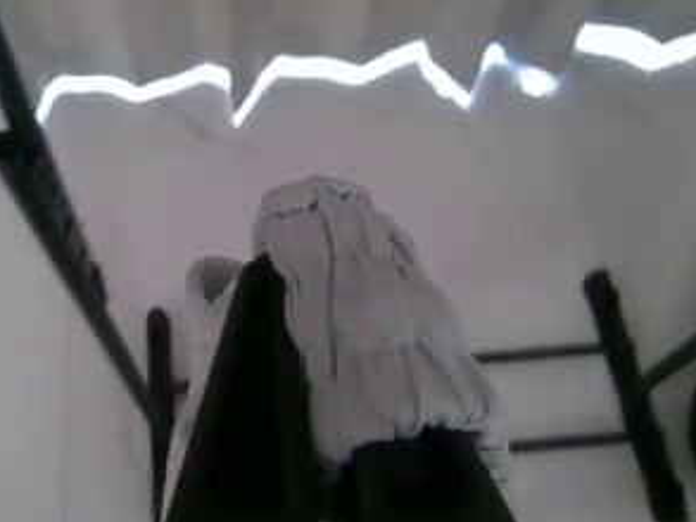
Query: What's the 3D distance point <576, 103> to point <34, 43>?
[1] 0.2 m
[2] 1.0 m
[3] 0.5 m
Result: [2]
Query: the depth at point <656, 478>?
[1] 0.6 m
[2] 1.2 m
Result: [2]
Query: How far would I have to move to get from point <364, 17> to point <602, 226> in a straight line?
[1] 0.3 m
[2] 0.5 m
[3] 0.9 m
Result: [2]
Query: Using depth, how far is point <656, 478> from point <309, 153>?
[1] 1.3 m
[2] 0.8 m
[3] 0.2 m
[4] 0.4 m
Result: [2]
